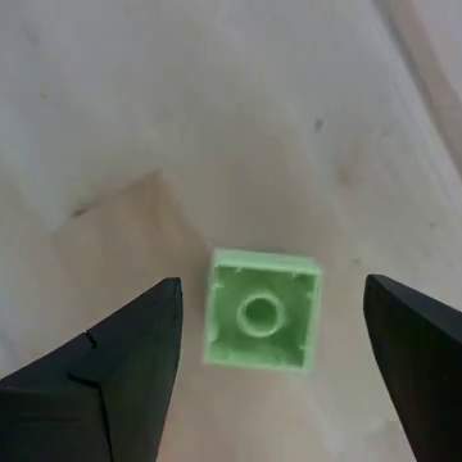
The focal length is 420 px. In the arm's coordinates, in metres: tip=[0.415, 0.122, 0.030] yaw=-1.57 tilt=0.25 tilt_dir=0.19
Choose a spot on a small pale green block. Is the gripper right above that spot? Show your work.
Small pale green block: pixel (265, 312)
Going straight down, the gripper lands at: (280, 285)
Error right in the picture: about -0.004 m
Error up in the picture: about -0.009 m
Picture right, in the arm's axes = (cos(yaw), sin(yaw)) = (cos(-1.57), sin(-1.57)) = (0.001, -1.000)
Picture up, in the arm's axes = (-sin(yaw), cos(yaw)) = (1.000, 0.001)
Move = error right * picture right + error up * picture up = -0.004 * (0.001, -1.000) + (-0.009) * (1.000, 0.001) = (-0.009, 0.004) m
Target = tip + move = (0.415, 0.122) + (-0.009, 0.004) = (0.406, 0.126) m
Distance to move = sqrt((-0.009)^2 + 0.004^2) = 0.010 m
Lined up (within 0.02 m)? 0.010 < 0.02, so yes
